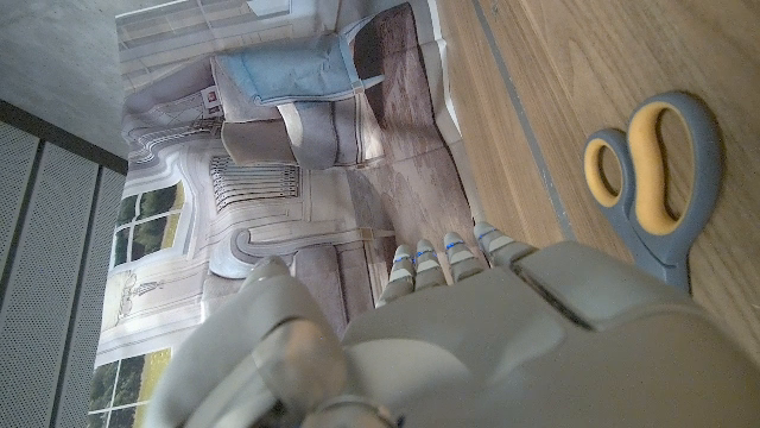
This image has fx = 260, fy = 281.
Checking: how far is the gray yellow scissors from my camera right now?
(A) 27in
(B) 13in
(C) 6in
(C) 6in
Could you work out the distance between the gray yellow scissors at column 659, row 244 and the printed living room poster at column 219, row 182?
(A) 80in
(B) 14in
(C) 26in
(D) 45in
(C) 26in
